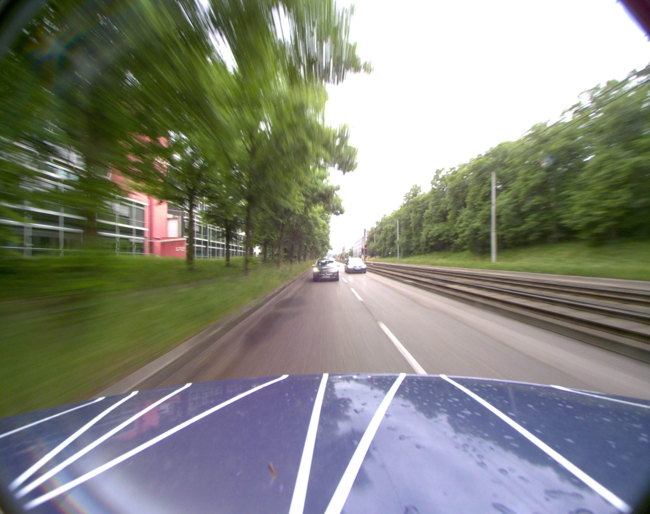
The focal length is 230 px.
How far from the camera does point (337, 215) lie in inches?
732

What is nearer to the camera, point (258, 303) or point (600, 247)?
point (258, 303)

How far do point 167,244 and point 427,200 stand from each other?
169 ft

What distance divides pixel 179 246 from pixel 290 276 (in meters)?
33.2

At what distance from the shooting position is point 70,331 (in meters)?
2.99

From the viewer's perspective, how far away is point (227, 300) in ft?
19.2

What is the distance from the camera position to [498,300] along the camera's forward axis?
844 cm

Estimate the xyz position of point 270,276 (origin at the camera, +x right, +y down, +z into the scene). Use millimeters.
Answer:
(-2861, 857, 11727)

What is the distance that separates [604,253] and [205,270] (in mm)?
31124

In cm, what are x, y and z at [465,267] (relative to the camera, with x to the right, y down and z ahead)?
(1822, 105, 2995)

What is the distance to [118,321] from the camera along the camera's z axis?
391 centimetres

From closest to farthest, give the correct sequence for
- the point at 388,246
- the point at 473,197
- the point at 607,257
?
the point at 607,257 < the point at 473,197 < the point at 388,246

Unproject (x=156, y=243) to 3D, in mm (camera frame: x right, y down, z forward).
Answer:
(-29129, -2846, 39240)

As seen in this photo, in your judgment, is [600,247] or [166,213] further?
[166,213]

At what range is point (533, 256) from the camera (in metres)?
23.4

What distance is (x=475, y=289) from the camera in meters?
10.4

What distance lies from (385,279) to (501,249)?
24.8 meters

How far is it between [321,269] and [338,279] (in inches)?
83.6

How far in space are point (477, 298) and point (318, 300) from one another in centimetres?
568

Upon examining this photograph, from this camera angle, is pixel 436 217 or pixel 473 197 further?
pixel 436 217

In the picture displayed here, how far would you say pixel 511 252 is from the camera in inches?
1076

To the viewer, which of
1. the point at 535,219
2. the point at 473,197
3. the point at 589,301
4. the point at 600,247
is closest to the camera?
the point at 589,301

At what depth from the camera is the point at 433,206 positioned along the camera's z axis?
4716 cm
